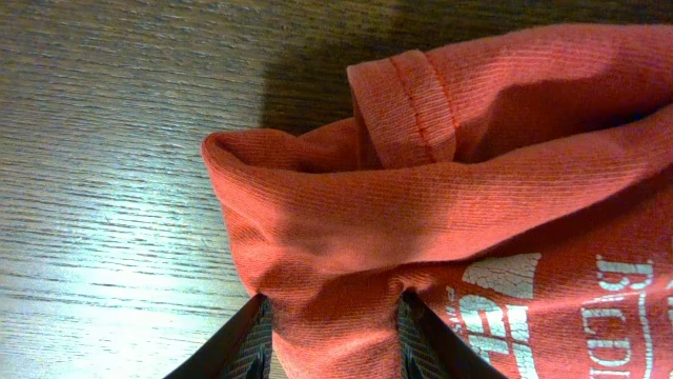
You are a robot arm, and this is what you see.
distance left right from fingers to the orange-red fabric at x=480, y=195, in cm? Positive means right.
3.0

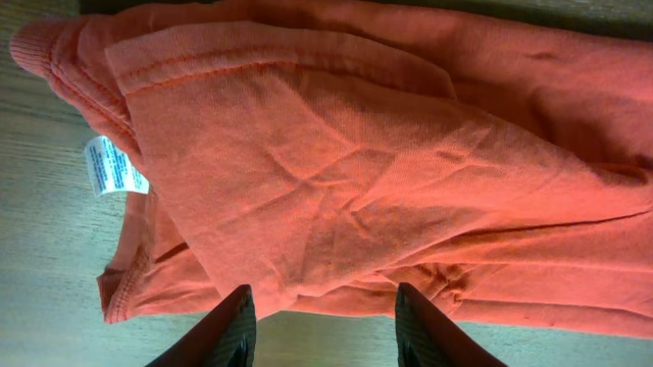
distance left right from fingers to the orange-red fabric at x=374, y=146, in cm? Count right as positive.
1.7

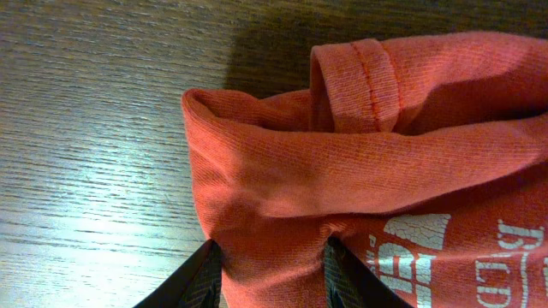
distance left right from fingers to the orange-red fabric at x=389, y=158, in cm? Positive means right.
2.9

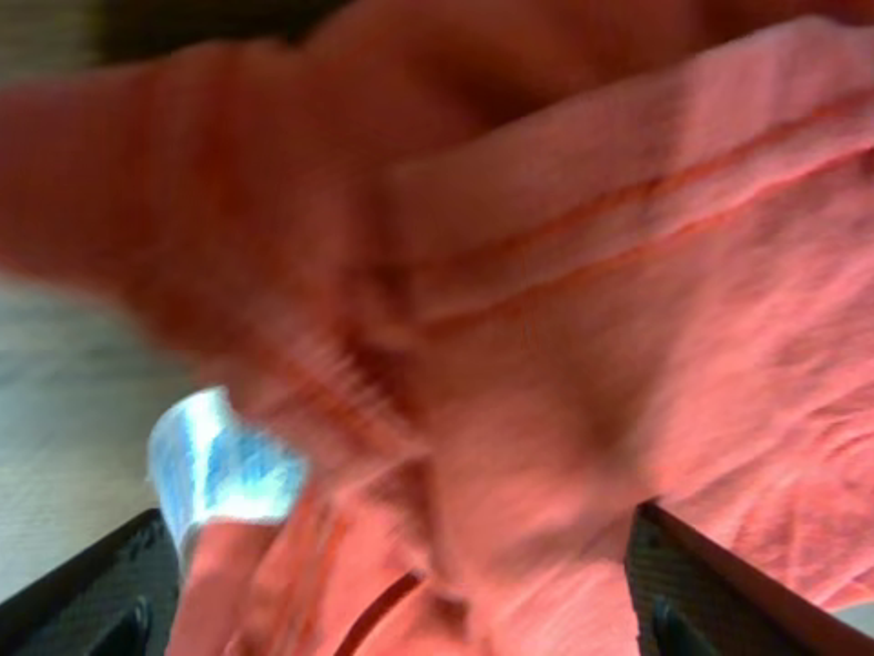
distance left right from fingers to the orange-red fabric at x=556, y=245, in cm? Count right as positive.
1.5

